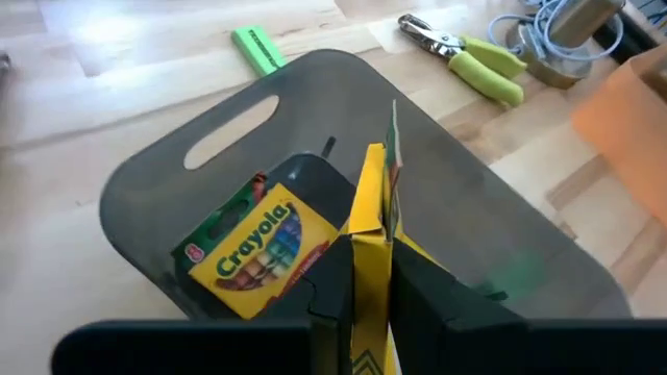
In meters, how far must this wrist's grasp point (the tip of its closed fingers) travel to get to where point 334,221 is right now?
0.104

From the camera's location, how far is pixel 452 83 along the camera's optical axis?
31.6cm

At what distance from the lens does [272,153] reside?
0.201 metres

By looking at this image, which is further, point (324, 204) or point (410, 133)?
point (324, 204)

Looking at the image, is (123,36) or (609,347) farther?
(123,36)

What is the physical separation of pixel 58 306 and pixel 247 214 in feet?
0.321

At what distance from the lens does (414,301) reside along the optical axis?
72 mm

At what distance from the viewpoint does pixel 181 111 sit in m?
0.223

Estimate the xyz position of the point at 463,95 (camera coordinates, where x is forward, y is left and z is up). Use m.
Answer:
(0.313, -0.118, 0.089)

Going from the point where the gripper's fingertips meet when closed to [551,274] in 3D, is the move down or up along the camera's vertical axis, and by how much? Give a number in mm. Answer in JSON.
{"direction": "down", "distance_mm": 25}

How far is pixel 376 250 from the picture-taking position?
0.086m

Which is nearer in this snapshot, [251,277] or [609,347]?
[609,347]

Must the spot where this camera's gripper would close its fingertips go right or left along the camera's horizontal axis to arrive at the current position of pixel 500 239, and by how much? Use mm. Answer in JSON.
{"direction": "right", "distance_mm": 80}

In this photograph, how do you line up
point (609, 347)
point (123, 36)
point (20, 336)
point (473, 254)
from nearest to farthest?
point (609, 347), point (20, 336), point (473, 254), point (123, 36)

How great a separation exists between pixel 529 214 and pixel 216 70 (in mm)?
223

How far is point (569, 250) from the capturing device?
16.1 cm

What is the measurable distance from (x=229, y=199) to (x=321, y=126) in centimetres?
7.0

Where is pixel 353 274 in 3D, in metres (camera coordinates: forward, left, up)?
(0.087, -0.004, -0.022)

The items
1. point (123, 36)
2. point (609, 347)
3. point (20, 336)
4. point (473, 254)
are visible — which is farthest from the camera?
point (123, 36)

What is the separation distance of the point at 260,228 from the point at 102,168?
0.324 ft

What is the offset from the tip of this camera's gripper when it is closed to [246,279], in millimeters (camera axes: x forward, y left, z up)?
(66, 57, -27)

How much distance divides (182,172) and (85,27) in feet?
0.572

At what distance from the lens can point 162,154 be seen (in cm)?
12.6

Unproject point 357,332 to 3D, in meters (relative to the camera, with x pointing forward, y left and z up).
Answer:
(0.091, -0.006, -0.038)

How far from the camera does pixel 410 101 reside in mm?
168

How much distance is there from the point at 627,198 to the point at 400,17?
0.905 feet

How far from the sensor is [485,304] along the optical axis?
6.4cm
